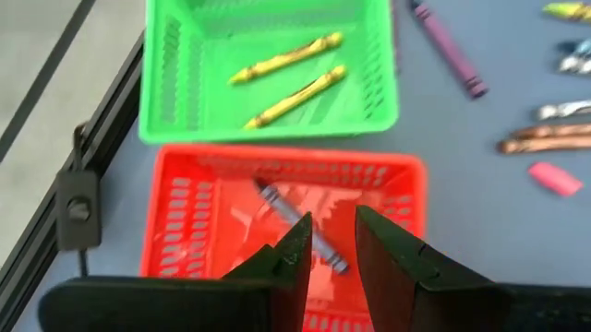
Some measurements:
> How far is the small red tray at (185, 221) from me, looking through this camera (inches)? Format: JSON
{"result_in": 7.9}
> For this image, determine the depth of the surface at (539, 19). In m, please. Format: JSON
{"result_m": 0.207}
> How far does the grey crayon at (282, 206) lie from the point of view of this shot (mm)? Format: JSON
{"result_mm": 208}
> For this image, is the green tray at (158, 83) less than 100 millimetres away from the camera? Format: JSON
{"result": false}
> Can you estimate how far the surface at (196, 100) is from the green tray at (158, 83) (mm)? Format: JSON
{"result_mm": 37}
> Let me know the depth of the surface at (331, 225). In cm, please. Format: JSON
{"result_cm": 20.7}
